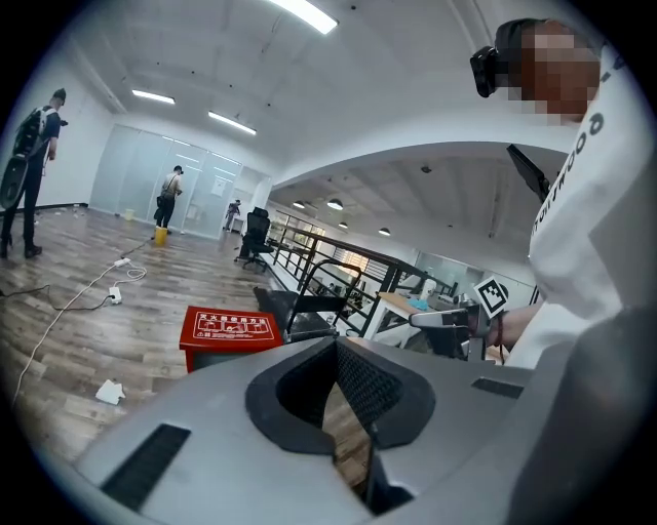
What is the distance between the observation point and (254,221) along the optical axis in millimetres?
2897

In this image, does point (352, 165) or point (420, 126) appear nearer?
point (420, 126)

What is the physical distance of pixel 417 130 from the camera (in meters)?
1.26

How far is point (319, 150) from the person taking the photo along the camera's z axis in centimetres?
281.8

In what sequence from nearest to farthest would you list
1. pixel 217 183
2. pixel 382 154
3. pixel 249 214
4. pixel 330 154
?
pixel 382 154, pixel 330 154, pixel 249 214, pixel 217 183

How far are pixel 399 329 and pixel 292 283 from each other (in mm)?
1816

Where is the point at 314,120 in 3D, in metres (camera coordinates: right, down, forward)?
(-0.404, -3.183, 2.807)

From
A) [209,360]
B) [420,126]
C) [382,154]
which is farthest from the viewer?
[382,154]

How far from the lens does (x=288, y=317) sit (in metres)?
1.36

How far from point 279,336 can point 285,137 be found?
5067 millimetres

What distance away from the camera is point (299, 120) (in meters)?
2.98

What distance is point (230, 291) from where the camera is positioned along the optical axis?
1.67 metres

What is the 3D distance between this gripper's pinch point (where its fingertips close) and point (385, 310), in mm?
937

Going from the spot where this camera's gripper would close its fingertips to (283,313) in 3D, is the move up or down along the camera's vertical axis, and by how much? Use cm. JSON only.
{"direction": "down", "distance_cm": 45.3}

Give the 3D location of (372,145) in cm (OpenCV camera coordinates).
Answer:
(51.5, -150.1, 171.5)

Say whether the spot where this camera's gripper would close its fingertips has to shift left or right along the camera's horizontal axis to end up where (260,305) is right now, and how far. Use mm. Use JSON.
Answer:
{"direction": "left", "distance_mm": 708}

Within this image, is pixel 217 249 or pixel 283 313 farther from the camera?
pixel 217 249

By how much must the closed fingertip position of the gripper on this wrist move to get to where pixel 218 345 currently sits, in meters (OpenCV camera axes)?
(-0.376, 0.221, 0.287)

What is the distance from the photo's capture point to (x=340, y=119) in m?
2.50

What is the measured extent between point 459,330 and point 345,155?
2532 millimetres

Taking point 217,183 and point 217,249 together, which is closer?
point 217,249

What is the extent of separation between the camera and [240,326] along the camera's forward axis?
516 millimetres

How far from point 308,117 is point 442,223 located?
525.0 cm

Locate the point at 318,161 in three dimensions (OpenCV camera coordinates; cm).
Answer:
(-26.5, -191.3, 269.9)

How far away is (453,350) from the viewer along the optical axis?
0.739 feet

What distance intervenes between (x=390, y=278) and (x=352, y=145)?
80.66 inches

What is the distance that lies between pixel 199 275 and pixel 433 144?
10.045 ft
